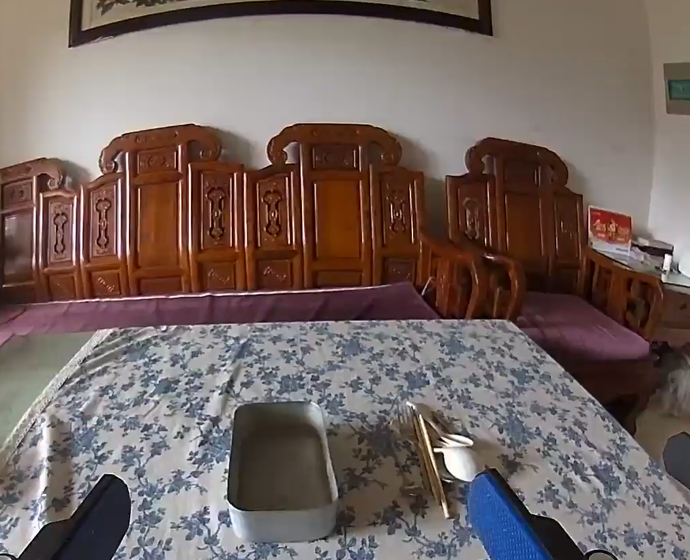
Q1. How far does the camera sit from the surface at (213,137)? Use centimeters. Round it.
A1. About 155 centimeters from the camera.

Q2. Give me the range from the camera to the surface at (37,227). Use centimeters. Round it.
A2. Roughly 148 centimeters.

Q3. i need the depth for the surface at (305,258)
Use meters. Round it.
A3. Roughly 1.63 meters.

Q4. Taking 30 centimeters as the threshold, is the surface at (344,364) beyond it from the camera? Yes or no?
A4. yes

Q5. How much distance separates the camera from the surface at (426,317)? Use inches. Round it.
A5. That's 53 inches.

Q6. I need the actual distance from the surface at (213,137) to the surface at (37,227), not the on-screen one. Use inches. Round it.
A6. Best guess: 35 inches.

